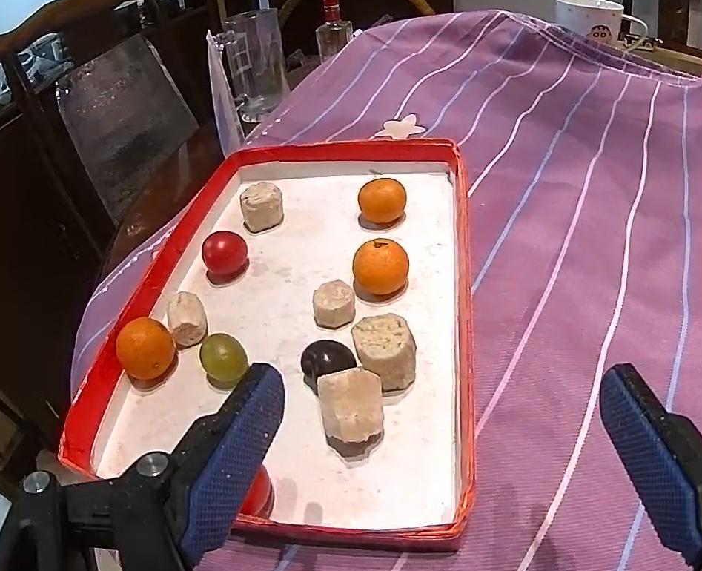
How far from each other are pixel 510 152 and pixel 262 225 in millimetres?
226

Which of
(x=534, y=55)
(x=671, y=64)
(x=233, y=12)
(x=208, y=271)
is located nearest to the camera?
(x=208, y=271)

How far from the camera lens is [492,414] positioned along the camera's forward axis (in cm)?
20.6

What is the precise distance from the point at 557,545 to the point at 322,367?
0.135 meters

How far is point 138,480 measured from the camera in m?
0.075

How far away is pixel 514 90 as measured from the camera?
44.8cm

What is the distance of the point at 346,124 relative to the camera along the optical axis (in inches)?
18.54

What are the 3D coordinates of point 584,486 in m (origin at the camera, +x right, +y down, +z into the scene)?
(0.098, 0.092, 0.168)

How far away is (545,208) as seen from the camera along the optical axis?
0.312 metres

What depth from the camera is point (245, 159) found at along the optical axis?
1.296 feet

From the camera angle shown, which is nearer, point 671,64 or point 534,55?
point 534,55

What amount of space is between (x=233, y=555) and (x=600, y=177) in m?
0.365

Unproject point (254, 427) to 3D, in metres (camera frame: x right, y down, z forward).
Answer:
(-0.023, 0.033, 0.101)

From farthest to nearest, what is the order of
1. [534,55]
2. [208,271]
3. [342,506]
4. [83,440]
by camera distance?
1. [534,55]
2. [208,271]
3. [83,440]
4. [342,506]

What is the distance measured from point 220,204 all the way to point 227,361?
7.13 inches

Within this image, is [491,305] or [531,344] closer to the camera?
[531,344]

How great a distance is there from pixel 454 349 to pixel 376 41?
1.466ft

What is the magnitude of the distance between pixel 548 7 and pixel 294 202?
1.524 metres

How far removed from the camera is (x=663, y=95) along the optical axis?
433 millimetres

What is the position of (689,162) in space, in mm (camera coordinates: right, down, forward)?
(312, -112, 327)

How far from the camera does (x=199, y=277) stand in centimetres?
31.8

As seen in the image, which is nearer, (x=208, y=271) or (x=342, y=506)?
(x=342, y=506)

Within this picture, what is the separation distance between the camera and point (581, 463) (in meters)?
0.177
